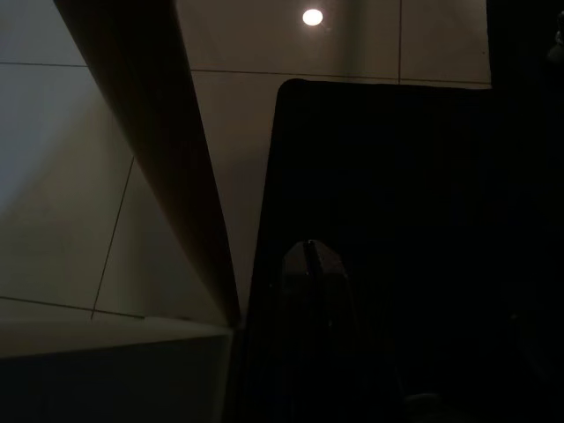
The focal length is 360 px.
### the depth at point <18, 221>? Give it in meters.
I'd estimate 0.803 m.

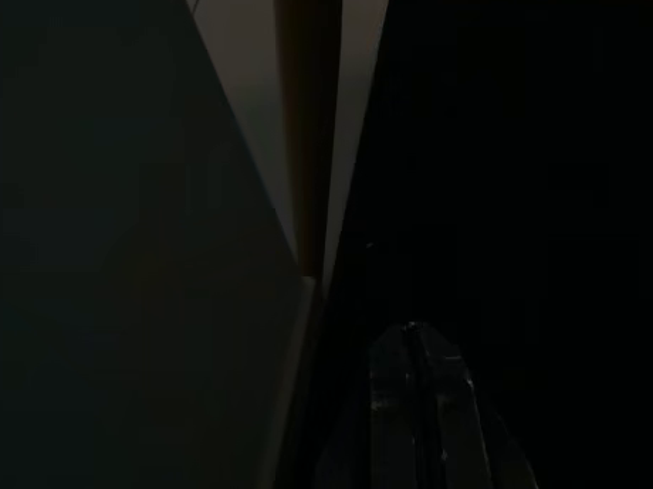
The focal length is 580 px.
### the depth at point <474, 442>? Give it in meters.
I'd estimate 0.075 m.

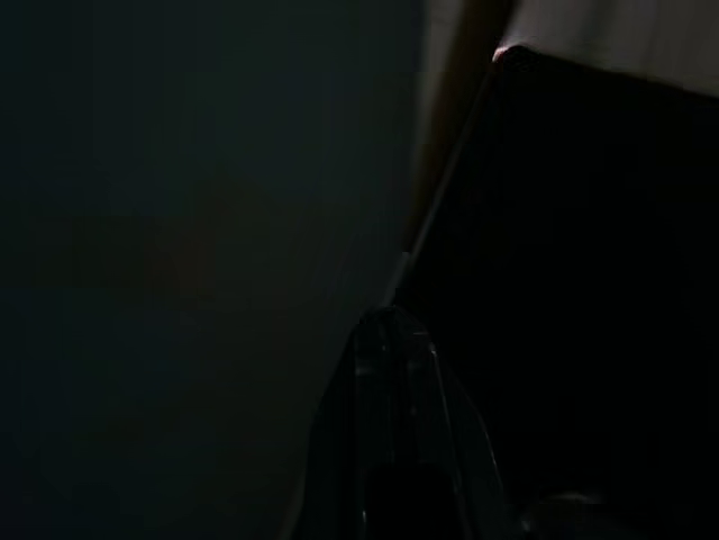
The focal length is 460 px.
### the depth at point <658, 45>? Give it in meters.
I'd estimate 0.920 m.

